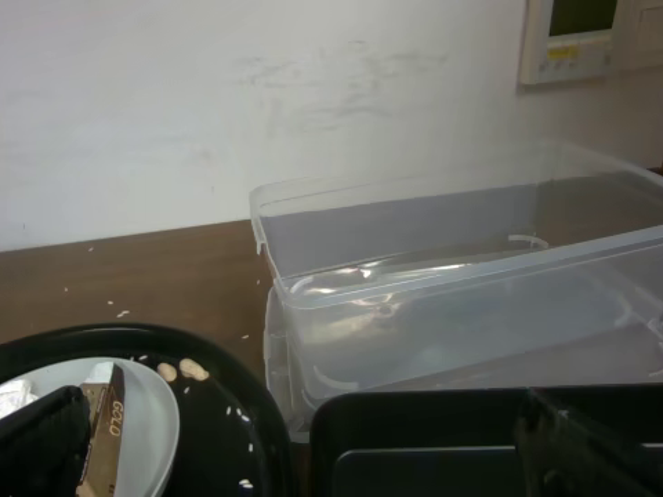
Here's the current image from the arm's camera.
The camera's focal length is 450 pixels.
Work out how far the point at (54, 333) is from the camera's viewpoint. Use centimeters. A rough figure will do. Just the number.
38

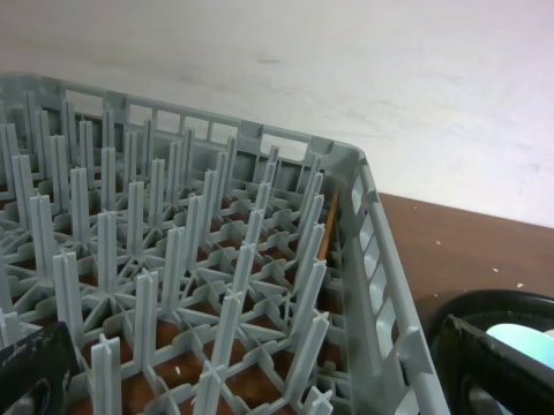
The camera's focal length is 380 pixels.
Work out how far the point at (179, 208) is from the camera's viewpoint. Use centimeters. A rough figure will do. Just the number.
45

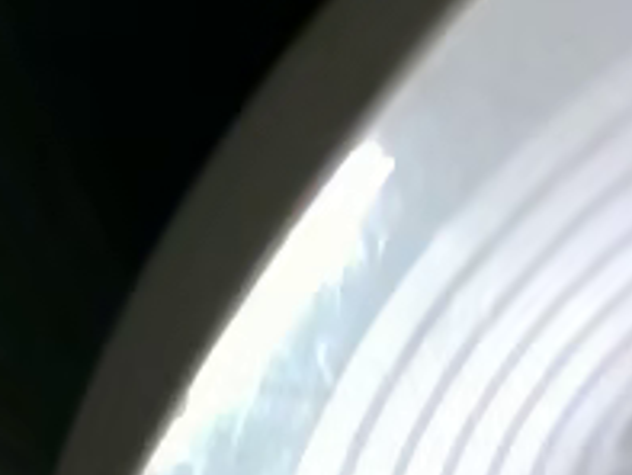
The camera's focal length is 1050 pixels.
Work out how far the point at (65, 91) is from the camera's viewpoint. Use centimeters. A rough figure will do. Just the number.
9

